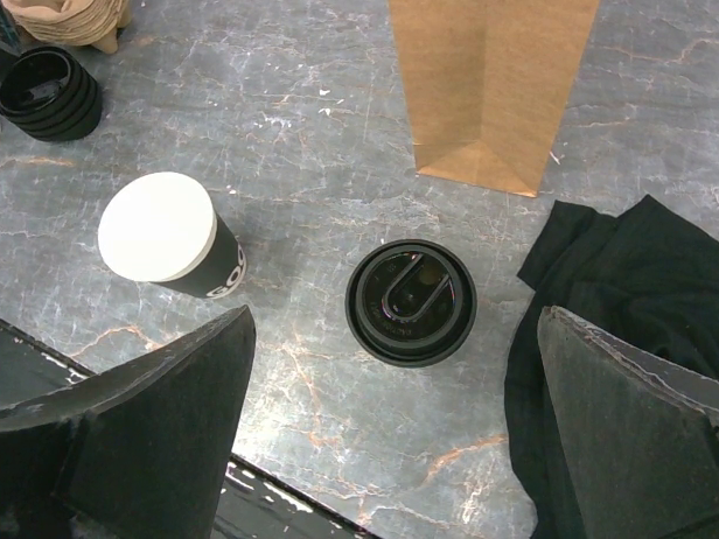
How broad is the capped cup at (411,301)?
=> About 8.6 cm, judging by the image.
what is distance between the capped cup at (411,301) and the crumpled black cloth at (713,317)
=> 22.2 cm
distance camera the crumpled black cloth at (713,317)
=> It's roughly 36.2 cm from the lens.
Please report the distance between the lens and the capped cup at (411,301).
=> 33.1 cm, roughly.
